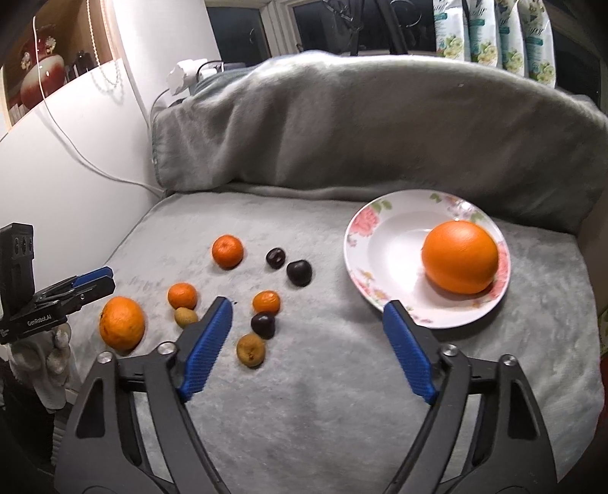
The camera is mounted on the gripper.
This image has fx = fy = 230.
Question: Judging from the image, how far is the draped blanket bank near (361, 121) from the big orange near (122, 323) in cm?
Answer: ~36.6 cm

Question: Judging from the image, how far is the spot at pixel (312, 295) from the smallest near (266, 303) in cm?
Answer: ~4.6 cm

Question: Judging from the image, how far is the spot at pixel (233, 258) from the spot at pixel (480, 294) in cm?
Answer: ~26.8 cm

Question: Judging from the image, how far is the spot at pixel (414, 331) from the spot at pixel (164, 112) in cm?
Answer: ~54.4 cm

